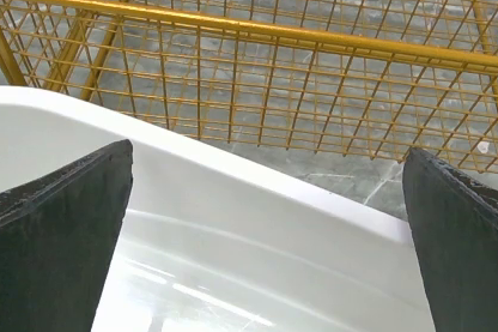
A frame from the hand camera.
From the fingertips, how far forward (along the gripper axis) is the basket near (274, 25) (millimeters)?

~33 millimeters

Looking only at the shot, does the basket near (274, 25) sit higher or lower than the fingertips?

higher

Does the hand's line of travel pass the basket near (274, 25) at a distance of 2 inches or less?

yes

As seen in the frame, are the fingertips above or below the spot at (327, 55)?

below

